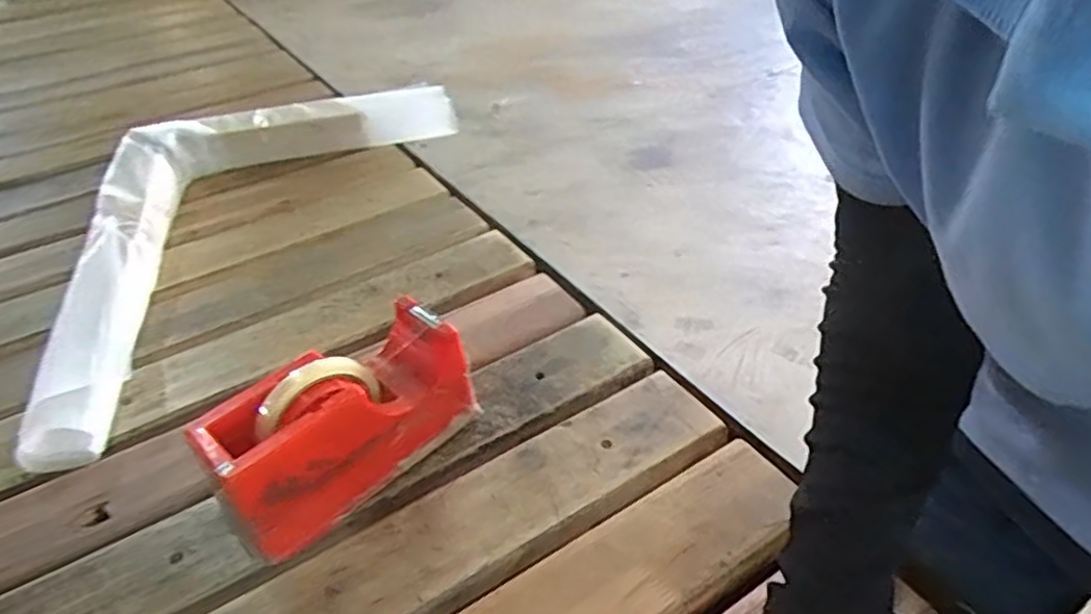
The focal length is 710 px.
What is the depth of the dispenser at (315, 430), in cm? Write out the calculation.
Opposite edges: (218, 501), (464, 351)
True size ≈ 22.2 cm
Apparent size = √((464 - 218)² + (501 - 351)²) = 288 px
Depth = focal length × true size / apparent size = 710 × 22.2 / 288 = 54.7 cm
